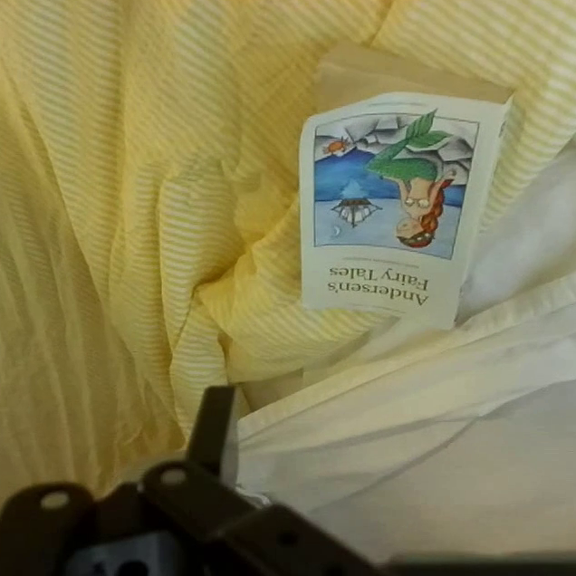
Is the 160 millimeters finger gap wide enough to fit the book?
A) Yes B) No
A
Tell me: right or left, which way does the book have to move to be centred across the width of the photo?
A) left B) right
A
